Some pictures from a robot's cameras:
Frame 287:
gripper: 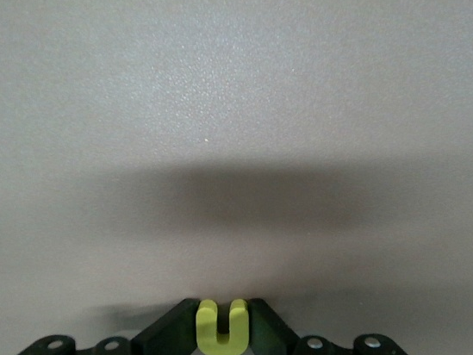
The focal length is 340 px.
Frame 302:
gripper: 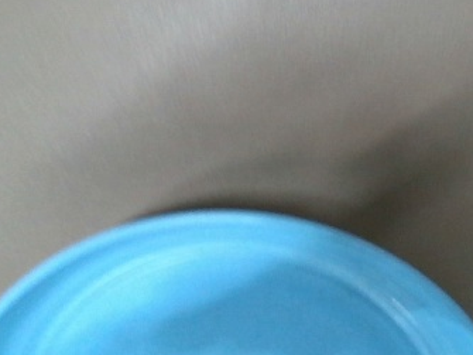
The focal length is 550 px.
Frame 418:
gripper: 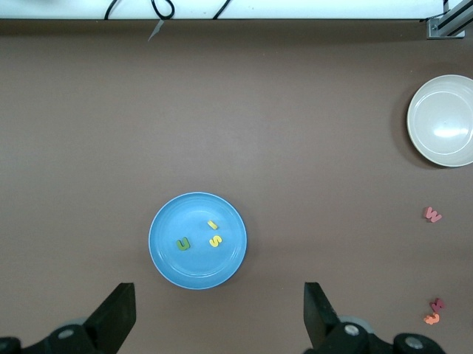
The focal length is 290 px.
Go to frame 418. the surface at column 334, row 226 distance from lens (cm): 61
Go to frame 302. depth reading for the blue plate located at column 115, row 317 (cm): 19
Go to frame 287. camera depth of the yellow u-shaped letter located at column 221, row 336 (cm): 14
